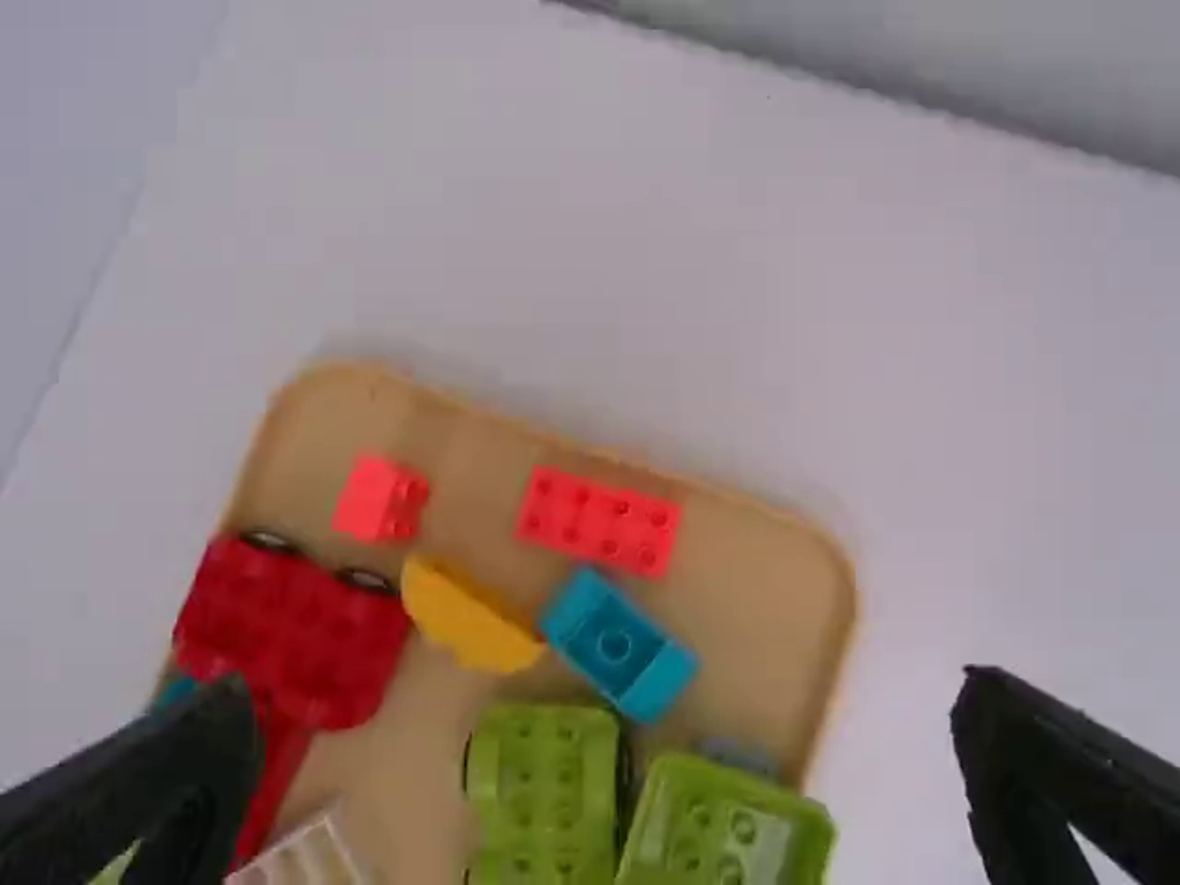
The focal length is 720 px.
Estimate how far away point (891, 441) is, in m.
0.301
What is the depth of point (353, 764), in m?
0.306
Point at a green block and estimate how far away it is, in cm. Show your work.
Pixel: (727, 830)
Edges: (633, 818), (830, 818)
Span in pixels = 830 - 633 = 197 px
Actual span ≈ 6.6 cm
Depth = focal length * actual span / span in pixels = 720 * 6.6 / 197 = 24.1 cm
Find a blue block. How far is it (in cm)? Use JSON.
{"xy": [620, 646], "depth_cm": 28.2}
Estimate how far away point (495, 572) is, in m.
0.311
